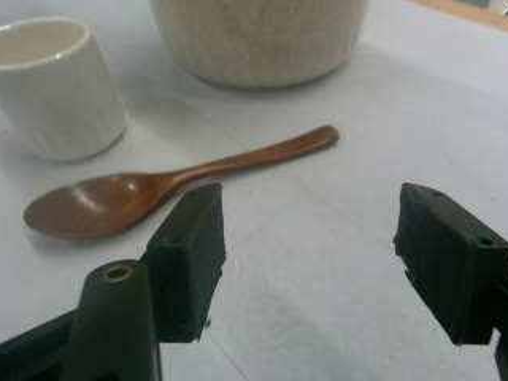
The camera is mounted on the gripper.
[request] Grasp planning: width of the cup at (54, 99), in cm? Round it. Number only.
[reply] 6
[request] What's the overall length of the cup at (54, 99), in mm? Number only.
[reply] 86
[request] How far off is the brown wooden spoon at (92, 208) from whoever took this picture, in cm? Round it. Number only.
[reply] 19
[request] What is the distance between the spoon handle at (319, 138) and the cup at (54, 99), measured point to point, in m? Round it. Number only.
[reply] 0.16
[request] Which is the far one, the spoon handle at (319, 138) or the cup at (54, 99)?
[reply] spoon handle
